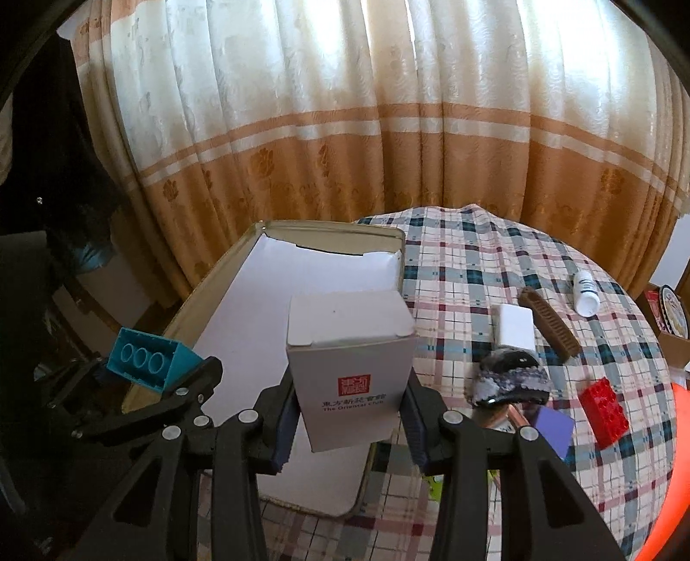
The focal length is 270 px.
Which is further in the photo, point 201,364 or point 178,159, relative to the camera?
point 178,159

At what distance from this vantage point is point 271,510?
13.8 centimetres

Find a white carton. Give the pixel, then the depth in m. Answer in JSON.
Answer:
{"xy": [350, 367], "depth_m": 0.083}

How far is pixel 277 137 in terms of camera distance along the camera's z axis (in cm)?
58.7

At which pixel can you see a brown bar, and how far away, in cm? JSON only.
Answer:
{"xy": [548, 324], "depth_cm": 21.3}

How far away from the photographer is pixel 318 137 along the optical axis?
1.640 feet

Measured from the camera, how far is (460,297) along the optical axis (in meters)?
0.275

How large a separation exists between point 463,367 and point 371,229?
18.7cm

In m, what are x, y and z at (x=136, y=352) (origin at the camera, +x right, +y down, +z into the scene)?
(-0.129, 0.034, 0.121)

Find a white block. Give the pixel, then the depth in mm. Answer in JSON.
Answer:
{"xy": [515, 328], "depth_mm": 210}

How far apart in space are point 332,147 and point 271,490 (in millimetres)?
630

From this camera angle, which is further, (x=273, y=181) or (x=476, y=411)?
(x=273, y=181)

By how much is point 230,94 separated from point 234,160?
0.604 ft

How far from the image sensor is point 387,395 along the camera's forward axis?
9.5 centimetres

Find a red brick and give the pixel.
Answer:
(604,410)

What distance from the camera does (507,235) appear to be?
336 mm

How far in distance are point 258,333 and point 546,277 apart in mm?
354

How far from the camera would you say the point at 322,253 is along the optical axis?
1.103ft

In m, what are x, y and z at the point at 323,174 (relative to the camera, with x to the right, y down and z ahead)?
(-0.055, -0.279, 0.557)

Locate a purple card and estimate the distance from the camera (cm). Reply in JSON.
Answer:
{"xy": [554, 432], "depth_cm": 13.5}

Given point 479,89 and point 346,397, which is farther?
point 479,89

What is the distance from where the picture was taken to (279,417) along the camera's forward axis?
77mm

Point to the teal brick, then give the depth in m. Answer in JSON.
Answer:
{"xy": [147, 360], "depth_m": 0.119}
